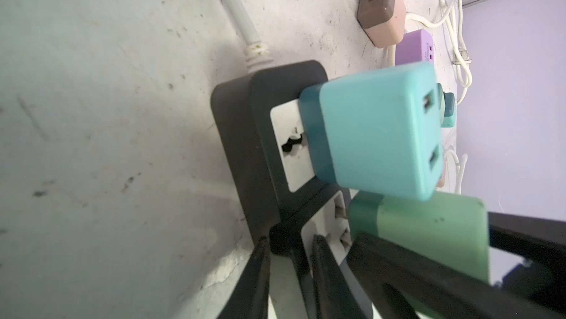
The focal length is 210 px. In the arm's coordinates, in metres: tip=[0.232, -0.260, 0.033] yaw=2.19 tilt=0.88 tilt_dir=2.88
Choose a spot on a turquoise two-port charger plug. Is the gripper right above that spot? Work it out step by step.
Turquoise two-port charger plug: at (376, 131)
Spot straight below the gripper: (291, 251)
Offset right in the image ≈ 0.000 m
Offset up in the image ≈ 0.049 m
Image right, in the arm's axes = (cos(yaw), sin(yaw)) = (cos(2.19), sin(2.19)) = (-0.580, 0.814)
Image up, in the arm's axes = (-sin(yaw), cos(yaw)) = (-0.814, -0.580)
Move = offset right × image right + offset up × image up = 0.000 × (-0.580, 0.814) + 0.049 × (-0.814, -0.580) = (-0.040, -0.028) m
Target = tip + move = (0.232, -0.260) + (-0.040, -0.028) = (0.192, -0.288) m
Distance to move = √((-0.040)² + (-0.028)²) = 0.049 m
Lined up (within 0.02 m)? 0.049 ≥ 0.02, so no
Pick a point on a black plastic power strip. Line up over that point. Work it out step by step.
Black plastic power strip: at (245, 127)
Spot straight below the gripper: (291, 251)
Offset right in the image ≈ -0.024 m
Offset up in the image ≈ 0.051 m
Image right, in the arm's axes = (cos(yaw), sin(yaw)) = (cos(2.19), sin(2.19)) = (-0.580, 0.814)
Image up, in the arm's axes = (-sin(yaw), cos(yaw)) = (-0.814, -0.580)
Move = offset right × image right + offset up × image up = -0.024 × (-0.580, 0.814) + 0.051 × (-0.814, -0.580) = (-0.028, -0.049) m
Target = tip + move = (0.232, -0.260) + (-0.028, -0.049) = (0.204, -0.309) m
Distance to move = √((-0.028)² + (-0.049)²) = 0.056 m
Already lined up (within 0.02 m)? 0.056 ≥ 0.02, so no
